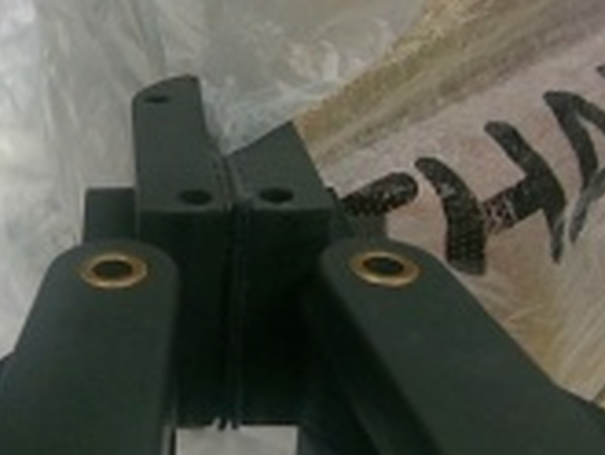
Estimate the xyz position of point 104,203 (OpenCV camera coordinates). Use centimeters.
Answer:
(-2.4, -0.3, 9.2)

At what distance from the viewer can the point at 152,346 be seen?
0.218 ft

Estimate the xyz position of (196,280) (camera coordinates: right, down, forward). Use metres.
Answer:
(-0.012, 0.006, 0.086)

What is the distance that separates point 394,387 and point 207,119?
0.185ft

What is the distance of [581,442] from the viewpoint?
61mm

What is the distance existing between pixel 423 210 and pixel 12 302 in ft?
0.390

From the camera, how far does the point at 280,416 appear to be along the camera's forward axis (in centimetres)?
9.2

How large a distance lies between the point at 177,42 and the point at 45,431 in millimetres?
84

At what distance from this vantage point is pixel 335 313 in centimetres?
7.6

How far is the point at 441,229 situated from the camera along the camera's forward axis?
0.428 ft

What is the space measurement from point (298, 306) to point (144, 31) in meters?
0.066

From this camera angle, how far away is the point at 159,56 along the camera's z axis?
0.130 m

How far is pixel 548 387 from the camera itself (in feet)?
0.218

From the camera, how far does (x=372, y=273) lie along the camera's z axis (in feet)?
0.265

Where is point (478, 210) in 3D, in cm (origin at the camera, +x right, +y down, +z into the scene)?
(2.7, -0.3, 13.6)

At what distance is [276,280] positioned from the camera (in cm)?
8.7

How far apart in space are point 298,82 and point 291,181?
0.114ft
